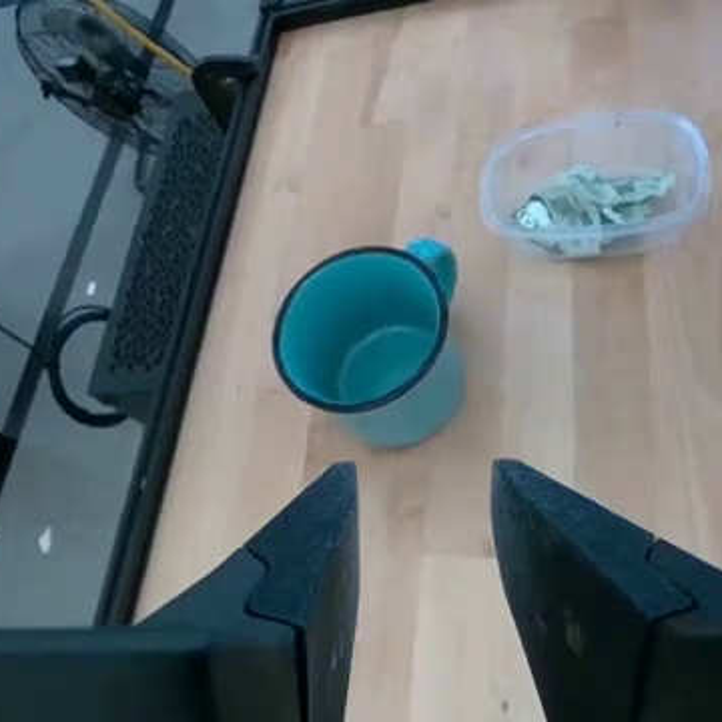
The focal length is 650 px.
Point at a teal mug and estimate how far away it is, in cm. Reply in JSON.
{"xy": [366, 349], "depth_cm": 48.2}
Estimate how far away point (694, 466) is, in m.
0.39
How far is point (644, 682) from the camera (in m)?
0.06
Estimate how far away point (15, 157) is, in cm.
230.8
